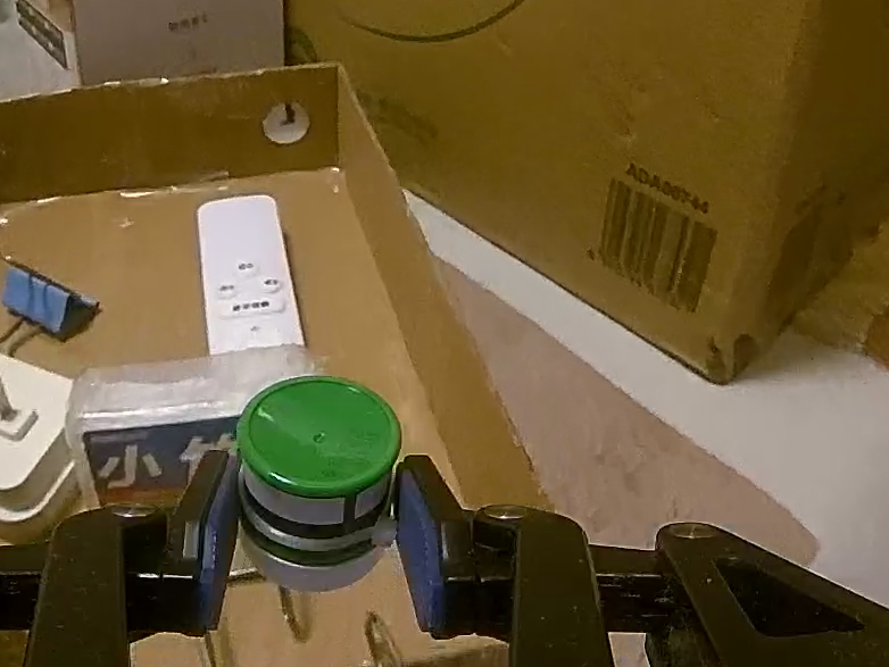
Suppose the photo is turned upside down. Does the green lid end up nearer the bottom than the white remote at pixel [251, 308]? No
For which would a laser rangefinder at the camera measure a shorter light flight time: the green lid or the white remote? The green lid
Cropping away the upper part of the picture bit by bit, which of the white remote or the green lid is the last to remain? The green lid
